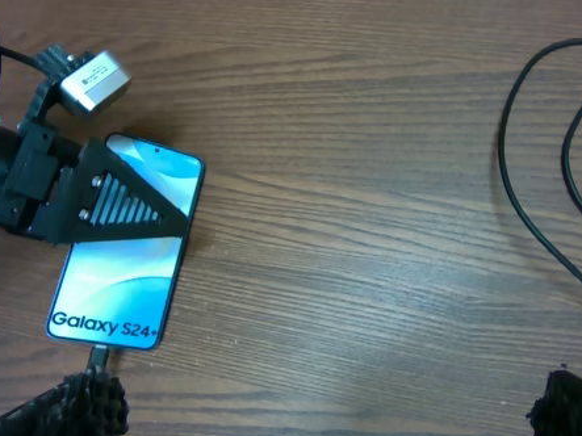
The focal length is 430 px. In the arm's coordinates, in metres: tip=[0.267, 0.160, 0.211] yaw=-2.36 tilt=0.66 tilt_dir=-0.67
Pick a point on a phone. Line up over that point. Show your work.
Phone: at (114, 289)
Where the gripper would land: (368, 349)
Offset right in the image ≈ -0.189 m
Offset up in the image ≈ 0.042 m
Image right, in the arm's axes = (cos(yaw), sin(yaw)) = (cos(-2.36), sin(-2.36)) = (-0.710, -0.704)
Image up, in the arm's axes = (-sin(yaw), cos(yaw)) = (0.704, -0.710)
Move = offset right × image right + offset up × image up = -0.189 × (-0.710, -0.704) + 0.042 × (0.704, -0.710) = (0.164, 0.103) m
Goal = tip + move = (0.267, 0.160) + (0.164, 0.103) = (0.431, 0.263) m
Distance to move = √(0.164² + 0.103²) = 0.194 m
Lined up already (within 0.02 m)? 0.194 ≥ 0.02, so no
